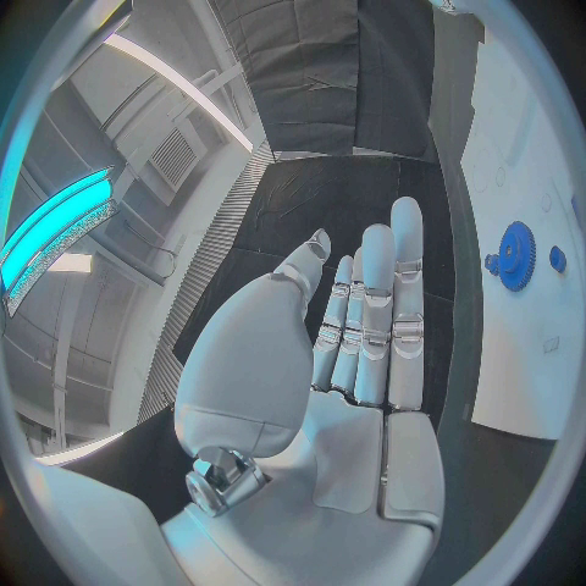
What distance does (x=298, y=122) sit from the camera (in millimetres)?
895

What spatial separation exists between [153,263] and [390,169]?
7.768 ft

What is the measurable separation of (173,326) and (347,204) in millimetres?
1472

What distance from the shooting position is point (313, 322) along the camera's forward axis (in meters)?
0.680

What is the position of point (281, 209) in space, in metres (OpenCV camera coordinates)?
(-0.095, -0.439, 1.030)

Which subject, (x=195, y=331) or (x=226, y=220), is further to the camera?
(x=226, y=220)

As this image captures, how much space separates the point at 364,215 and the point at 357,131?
49.2 centimetres

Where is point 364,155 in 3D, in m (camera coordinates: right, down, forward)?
(0.452, -0.728, 0.901)

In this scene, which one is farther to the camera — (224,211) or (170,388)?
(224,211)

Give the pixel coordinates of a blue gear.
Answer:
(514, 254)

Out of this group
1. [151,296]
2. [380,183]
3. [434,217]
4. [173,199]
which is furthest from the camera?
[173,199]

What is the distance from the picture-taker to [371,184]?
82.1 centimetres

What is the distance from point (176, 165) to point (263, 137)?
103.8cm

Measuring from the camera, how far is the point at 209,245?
128.2cm

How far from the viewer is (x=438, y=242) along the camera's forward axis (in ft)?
2.015

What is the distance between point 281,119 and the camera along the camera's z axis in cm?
90.9

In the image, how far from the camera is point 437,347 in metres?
0.525

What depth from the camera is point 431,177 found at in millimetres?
691
